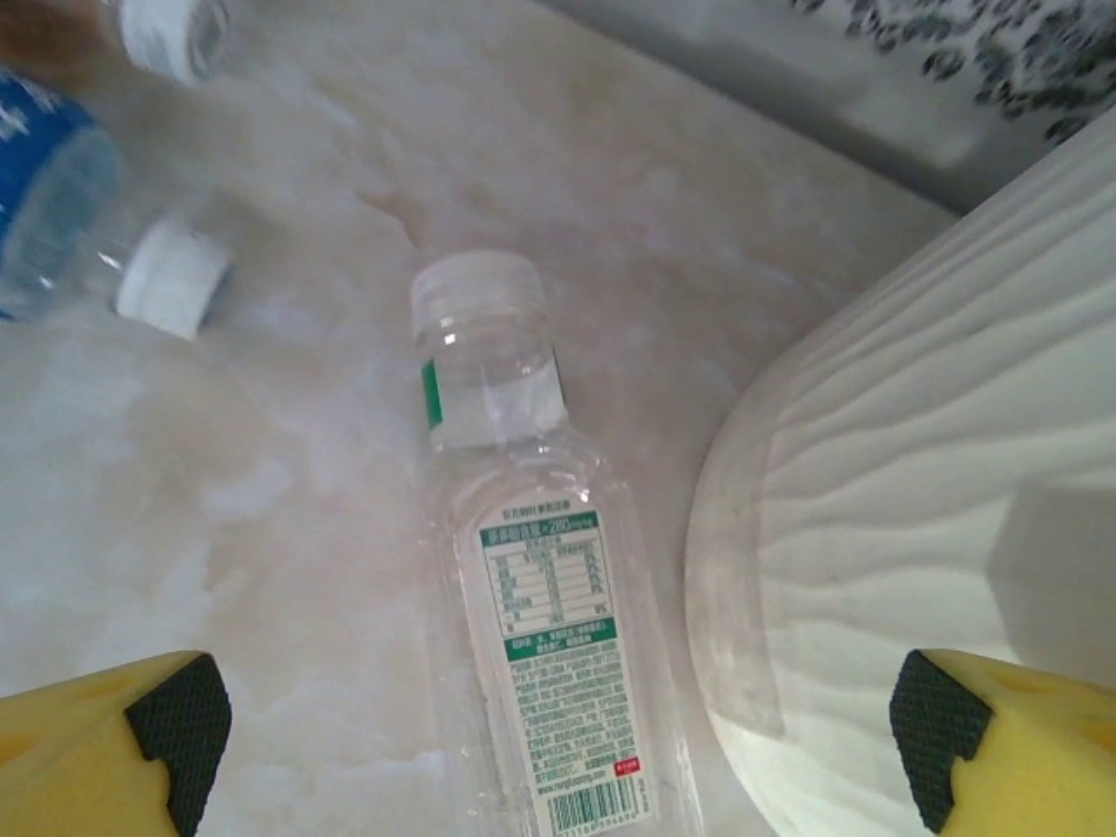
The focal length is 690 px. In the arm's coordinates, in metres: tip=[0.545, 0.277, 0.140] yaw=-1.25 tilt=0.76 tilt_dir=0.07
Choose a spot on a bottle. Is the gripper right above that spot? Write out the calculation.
Bottle: at (564, 736)
Spot straight below the gripper: (492, 660)
Offset right in the image ~ 0.016 m
Offset up in the image ~ -0.017 m
Image right, in the arm's axes = (cos(yaw), sin(yaw)) = (cos(-1.25), sin(-1.25)) = (0.315, -0.949)
Image up, in the arm's axes = (-sin(yaw), cos(yaw)) = (0.949, 0.315)
Move = offset right * image right + offset up * image up = 0.016 * (0.315, -0.949) + (-0.017) * (0.949, 0.315) = (-0.011, -0.021) m
Goal = tip + move = (0.545, 0.277) + (-0.011, -0.021) = (0.534, 0.256) m
Distance to move = sqrt((-0.011)**2 + (-0.021)**2) = 0.024 m
Lined up (within 0.02 m)? 0.024 >= 0.02, so no
